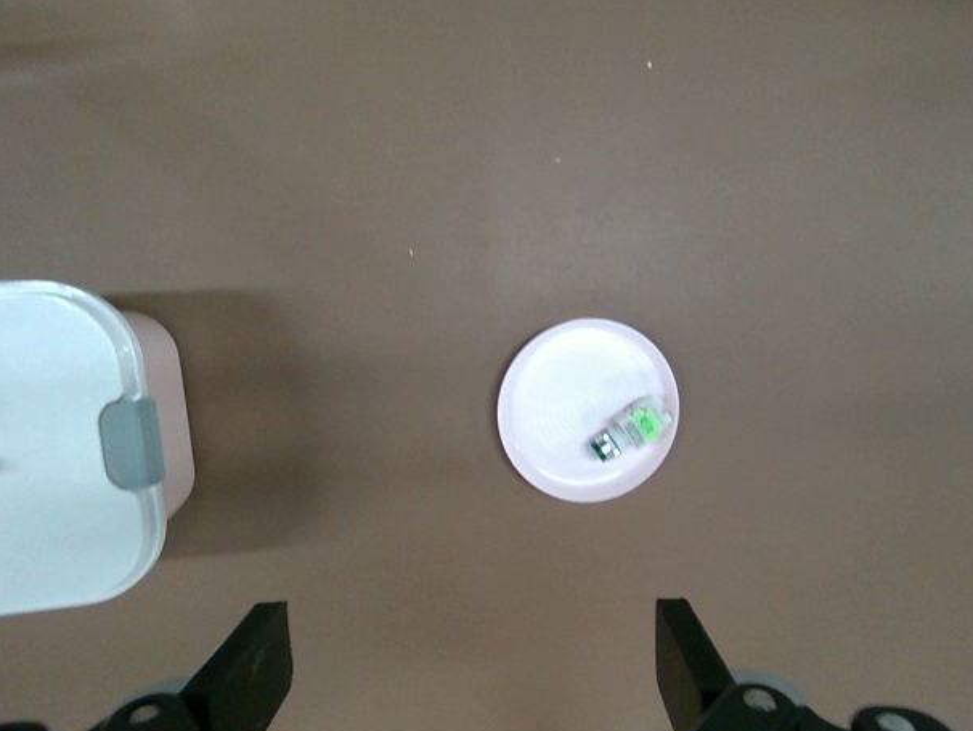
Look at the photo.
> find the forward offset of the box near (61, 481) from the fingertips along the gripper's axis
approx. 0.28 m
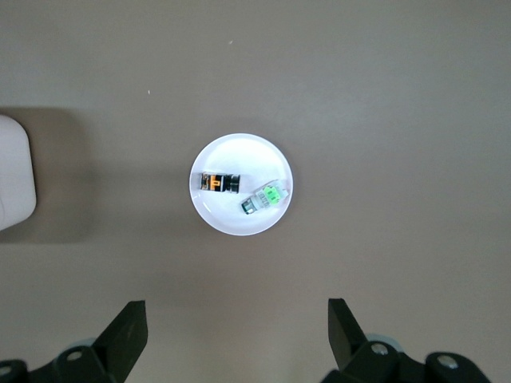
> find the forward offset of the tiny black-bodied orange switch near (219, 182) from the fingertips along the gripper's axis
approx. 0.38 m
